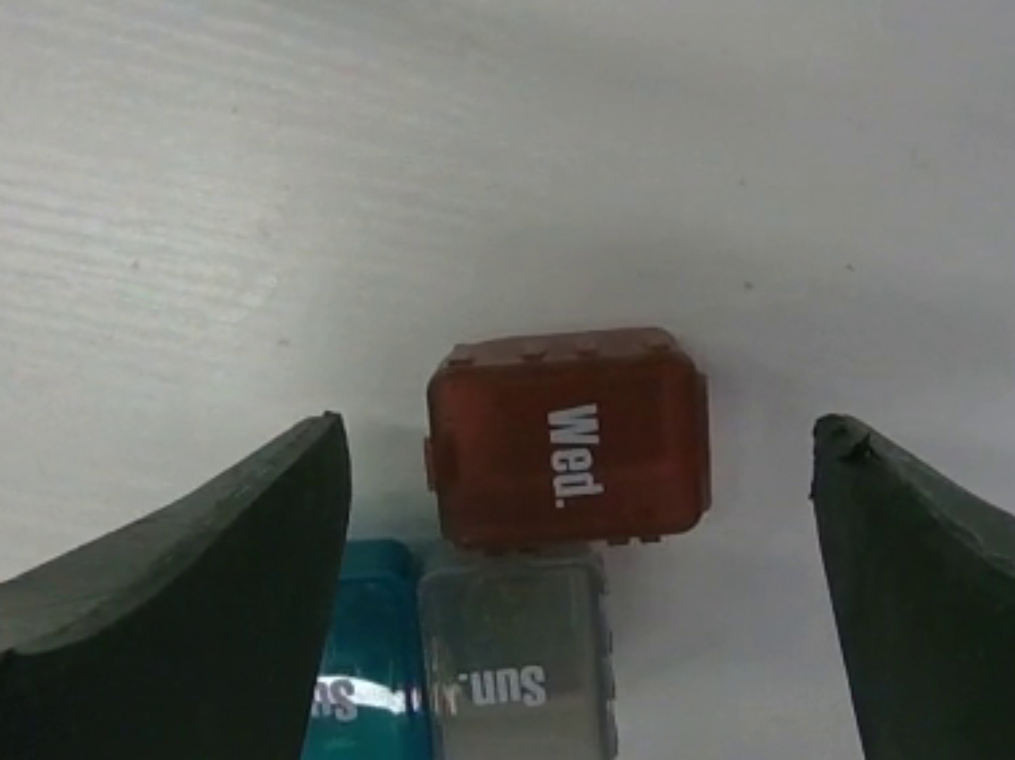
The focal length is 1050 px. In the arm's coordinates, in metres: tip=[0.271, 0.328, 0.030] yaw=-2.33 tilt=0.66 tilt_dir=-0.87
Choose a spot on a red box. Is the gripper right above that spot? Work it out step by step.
Red box: at (567, 433)
Going straight down, the gripper lands at: (580, 436)
Offset right in the picture: about -0.002 m
Offset up in the picture: about 0.001 m
Picture right, in the arm's axes = (cos(yaw), sin(yaw)) = (cos(-2.33), sin(-2.33)) = (-0.688, -0.725)
Picture up, in the arm's axes = (-sin(yaw), cos(yaw)) = (0.725, -0.688)
Move = offset right * picture right + offset up * picture up = -0.002 * (-0.688, -0.725) + 0.001 * (0.725, -0.688) = (0.002, 0.001) m
Goal = tip + move = (0.271, 0.328) + (0.002, 0.001) = (0.273, 0.329) m
Length of the move = sqrt(0.002^2 + 0.001^2) = 0.002 m
Lined up (within 0.02 m)? 0.002 < 0.02, so yes
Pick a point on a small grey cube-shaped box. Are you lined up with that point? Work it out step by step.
Small grey cube-shaped box: at (514, 629)
Going straight down, the gripper lands at: (580, 436)
Offset right in the picture: about -0.010 m
Offset up in the picture: about -0.030 m
Picture right, in the arm's axes = (cos(yaw), sin(yaw)) = (cos(-2.33), sin(-2.33)) = (-0.688, -0.725)
Picture up, in the arm's axes = (-sin(yaw), cos(yaw)) = (0.725, -0.688)
Move = offset right * picture right + offset up * picture up = -0.010 * (-0.688, -0.725) + (-0.030) * (0.725, -0.688) = (-0.015, 0.028) m
Goal = tip + move = (0.271, 0.328) + (-0.015, 0.028) = (0.256, 0.356) m
Length of the move = sqrt((-0.015)^2 + 0.028^2) = 0.032 m
Lined up (within 0.02 m)? 0.032 >= 0.02, so no
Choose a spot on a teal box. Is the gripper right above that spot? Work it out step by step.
Teal box: at (369, 729)
Going straight down, the gripper lands at: (580, 436)
Offset right in the picture: about -0.032 m
Offset up in the picture: about -0.045 m
Picture right, in the arm's axes = (cos(yaw), sin(yaw)) = (cos(-2.33), sin(-2.33)) = (-0.688, -0.725)
Picture up, in the arm's axes = (-sin(yaw), cos(yaw)) = (0.725, -0.688)
Move = offset right * picture right + offset up * picture up = -0.032 * (-0.688, -0.725) + (-0.045) * (0.725, -0.688) = (-0.011, 0.054) m
Goal = tip + move = (0.271, 0.328) + (-0.011, 0.054) = (0.260, 0.382) m
Length of the move = sqrt((-0.011)^2 + 0.054^2) = 0.055 m
Lined up (within 0.02 m)? 0.055 >= 0.02, so no
